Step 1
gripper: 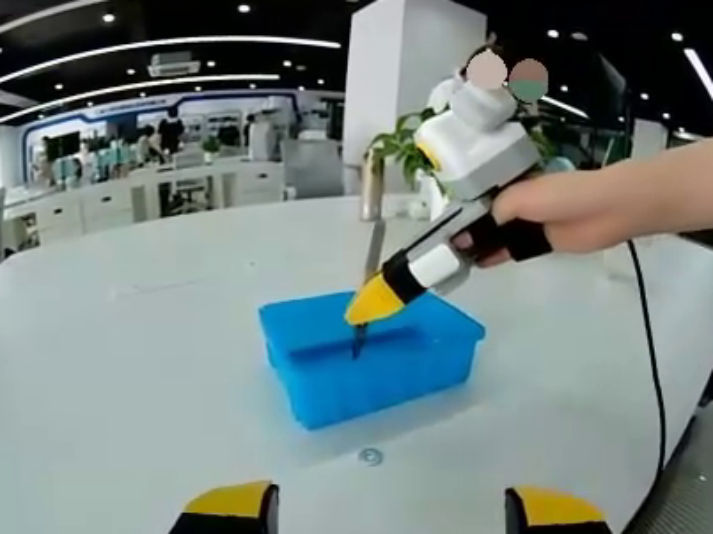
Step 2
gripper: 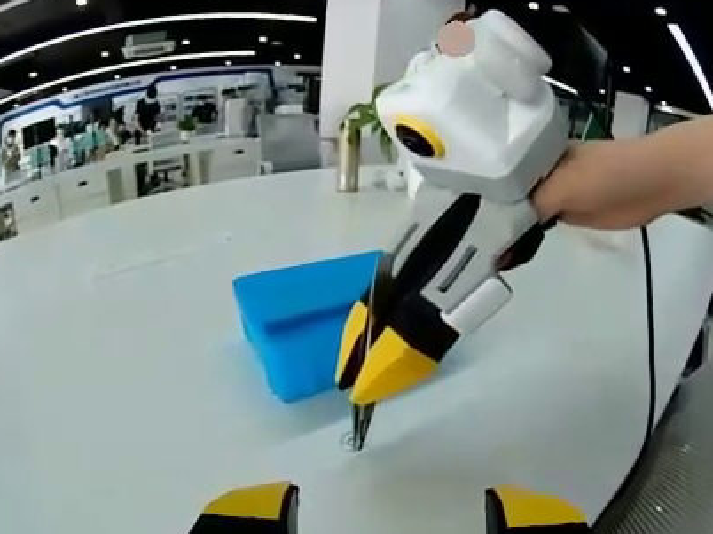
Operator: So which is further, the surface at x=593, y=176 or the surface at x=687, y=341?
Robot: the surface at x=687, y=341
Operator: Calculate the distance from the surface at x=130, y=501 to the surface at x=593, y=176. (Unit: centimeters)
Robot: about 32.4 cm
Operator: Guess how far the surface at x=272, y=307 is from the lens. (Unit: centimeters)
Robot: about 34.6 cm
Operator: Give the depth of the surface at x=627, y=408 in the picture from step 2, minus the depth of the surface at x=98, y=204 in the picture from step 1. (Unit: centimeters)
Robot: -185.1 cm
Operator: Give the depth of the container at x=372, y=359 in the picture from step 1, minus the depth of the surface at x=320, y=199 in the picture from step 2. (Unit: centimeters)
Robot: -57.2 cm
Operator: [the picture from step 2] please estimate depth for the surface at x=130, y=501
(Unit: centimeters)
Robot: about 16.8 cm
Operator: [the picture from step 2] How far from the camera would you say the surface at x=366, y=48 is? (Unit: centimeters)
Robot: about 284.6 cm
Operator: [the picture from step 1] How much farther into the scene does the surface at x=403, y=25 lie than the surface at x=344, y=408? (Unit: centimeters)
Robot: about 245.1 cm
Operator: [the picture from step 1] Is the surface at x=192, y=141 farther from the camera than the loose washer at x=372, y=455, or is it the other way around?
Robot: the surface at x=192, y=141
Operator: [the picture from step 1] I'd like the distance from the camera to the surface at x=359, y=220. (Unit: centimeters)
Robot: about 92.8 cm
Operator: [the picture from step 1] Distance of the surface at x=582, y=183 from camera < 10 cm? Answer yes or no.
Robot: no
